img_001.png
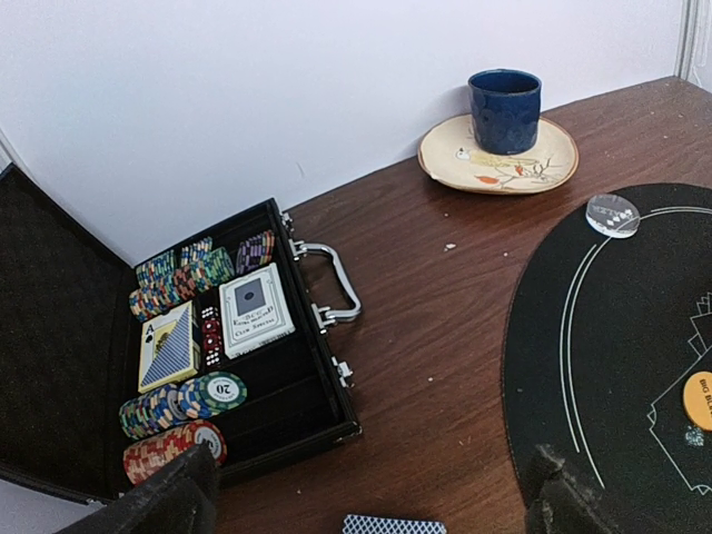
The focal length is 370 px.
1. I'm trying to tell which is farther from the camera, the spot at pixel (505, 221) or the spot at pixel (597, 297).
the spot at pixel (505, 221)
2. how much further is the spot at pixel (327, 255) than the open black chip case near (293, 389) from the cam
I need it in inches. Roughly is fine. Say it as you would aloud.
four inches
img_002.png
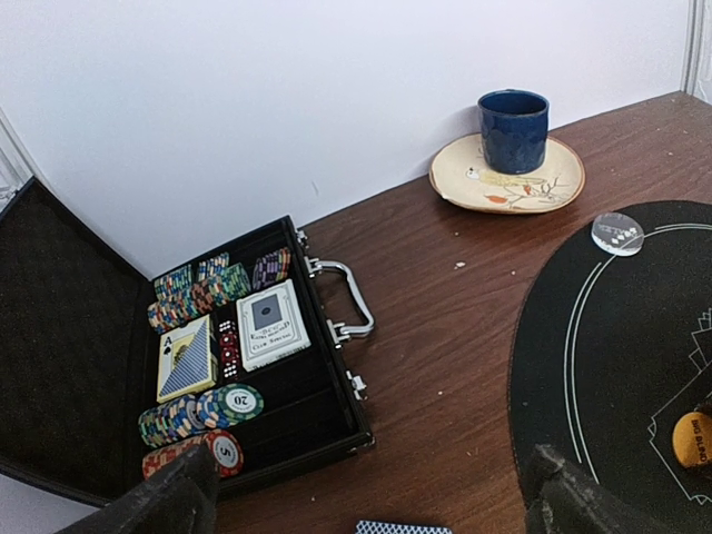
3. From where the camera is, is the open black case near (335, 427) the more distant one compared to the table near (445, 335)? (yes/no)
no
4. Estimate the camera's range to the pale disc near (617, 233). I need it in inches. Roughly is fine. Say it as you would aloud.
thirteen inches
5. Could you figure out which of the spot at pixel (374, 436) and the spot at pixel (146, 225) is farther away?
the spot at pixel (146, 225)
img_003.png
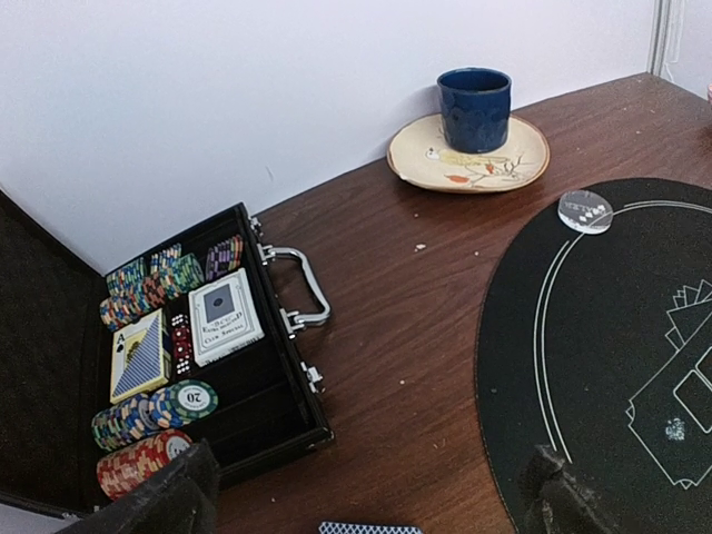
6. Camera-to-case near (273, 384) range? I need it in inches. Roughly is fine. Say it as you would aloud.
eleven inches
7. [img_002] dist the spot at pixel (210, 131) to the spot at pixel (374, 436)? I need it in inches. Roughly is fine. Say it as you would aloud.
fourteen inches
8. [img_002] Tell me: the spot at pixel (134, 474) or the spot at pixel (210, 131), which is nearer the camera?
the spot at pixel (134, 474)
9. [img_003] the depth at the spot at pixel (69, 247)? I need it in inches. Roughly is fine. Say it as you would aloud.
fifteen inches
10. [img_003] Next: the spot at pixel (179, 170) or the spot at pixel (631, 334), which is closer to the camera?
the spot at pixel (631, 334)
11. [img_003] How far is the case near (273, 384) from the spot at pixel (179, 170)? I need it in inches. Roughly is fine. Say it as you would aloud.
eleven inches
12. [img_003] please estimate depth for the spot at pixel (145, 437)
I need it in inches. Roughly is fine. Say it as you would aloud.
ten inches
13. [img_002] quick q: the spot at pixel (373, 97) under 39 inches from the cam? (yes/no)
yes
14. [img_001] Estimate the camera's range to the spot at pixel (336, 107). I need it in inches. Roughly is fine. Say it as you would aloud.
sixteen inches
